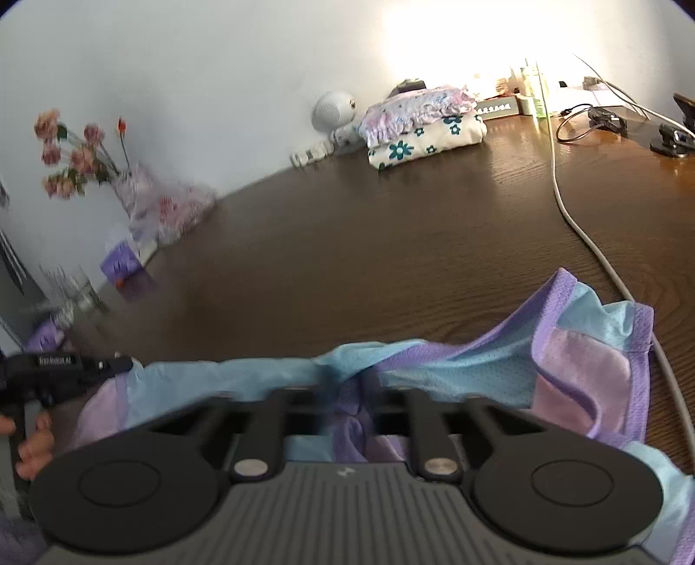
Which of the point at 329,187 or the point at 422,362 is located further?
the point at 329,187

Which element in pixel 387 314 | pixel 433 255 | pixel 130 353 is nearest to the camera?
pixel 387 314

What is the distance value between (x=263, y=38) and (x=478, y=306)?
2.344 feet

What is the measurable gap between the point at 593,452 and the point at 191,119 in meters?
0.939

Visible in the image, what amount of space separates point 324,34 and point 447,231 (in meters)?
0.555

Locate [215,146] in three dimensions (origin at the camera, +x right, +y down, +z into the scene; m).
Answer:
(-0.352, -0.393, 0.745)

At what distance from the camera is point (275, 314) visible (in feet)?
0.908

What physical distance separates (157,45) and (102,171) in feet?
1.353

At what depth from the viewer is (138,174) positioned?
2.610ft

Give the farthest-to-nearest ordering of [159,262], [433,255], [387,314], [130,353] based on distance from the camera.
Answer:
1. [159,262]
2. [130,353]
3. [433,255]
4. [387,314]

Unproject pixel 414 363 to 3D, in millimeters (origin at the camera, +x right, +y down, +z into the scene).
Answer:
(32, 33, 156)

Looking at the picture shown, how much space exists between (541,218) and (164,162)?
95.9 cm

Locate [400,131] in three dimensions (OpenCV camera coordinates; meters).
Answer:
(0.070, -0.222, 0.400)

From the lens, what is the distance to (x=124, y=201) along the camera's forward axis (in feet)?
2.644

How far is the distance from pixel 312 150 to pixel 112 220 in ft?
2.465

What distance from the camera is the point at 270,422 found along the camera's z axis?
0.240 feet

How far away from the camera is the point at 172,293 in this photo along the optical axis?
1.430 ft

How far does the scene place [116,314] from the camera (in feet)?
1.673

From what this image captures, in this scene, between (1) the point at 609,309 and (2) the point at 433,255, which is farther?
(2) the point at 433,255

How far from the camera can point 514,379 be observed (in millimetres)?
133

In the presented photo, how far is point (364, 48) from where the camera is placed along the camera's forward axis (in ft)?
1.694

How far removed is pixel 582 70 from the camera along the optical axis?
0.400 m
